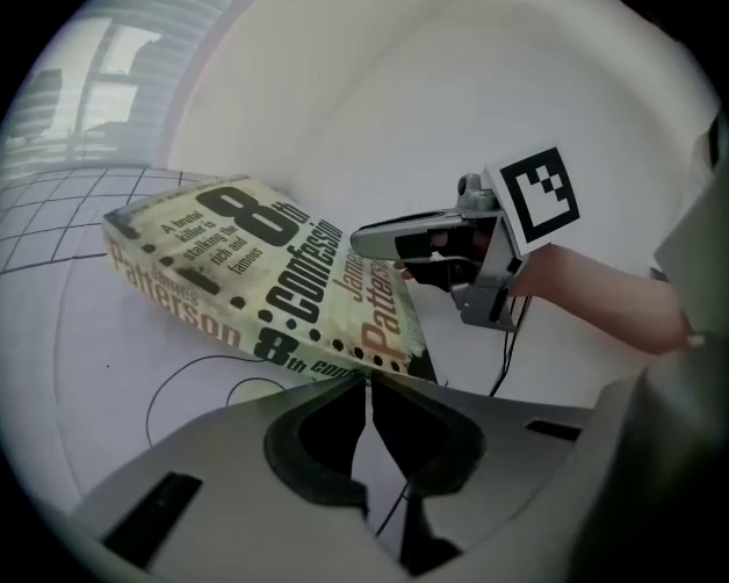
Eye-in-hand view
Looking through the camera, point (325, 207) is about 0.33 meters away.
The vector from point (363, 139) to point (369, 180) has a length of 0.09 meters.
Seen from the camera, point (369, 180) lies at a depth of 0.28 meters.
